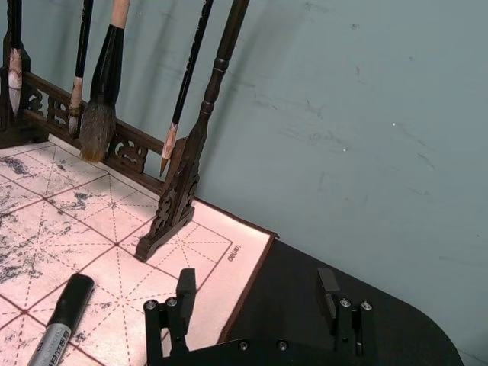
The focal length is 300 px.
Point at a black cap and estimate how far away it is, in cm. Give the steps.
Position in the image: (72, 303)
Edge pixels: (60, 297), (85, 308)
Size in pixels = √((85 − 60)² + (308 − 297)²) = 27 px
Physical size ≈ 2.1 cm
Depth = focal length × physical size ÷ size in pixels = 300 × 2.1 ÷ 27 = 23.3 cm
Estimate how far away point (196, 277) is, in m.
0.32
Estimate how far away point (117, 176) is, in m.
0.43
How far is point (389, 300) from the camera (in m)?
0.39
